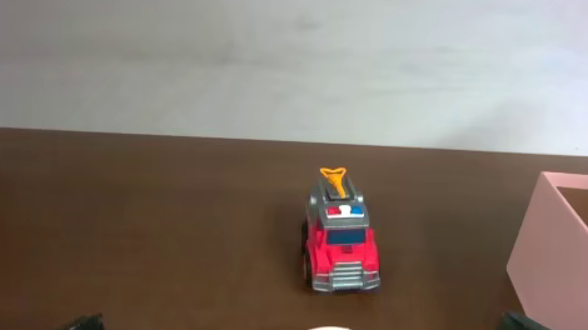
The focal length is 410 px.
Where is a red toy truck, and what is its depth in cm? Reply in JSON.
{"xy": [342, 259], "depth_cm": 33.4}
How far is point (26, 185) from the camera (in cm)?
49.6
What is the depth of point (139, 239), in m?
0.407
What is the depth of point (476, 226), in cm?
43.7
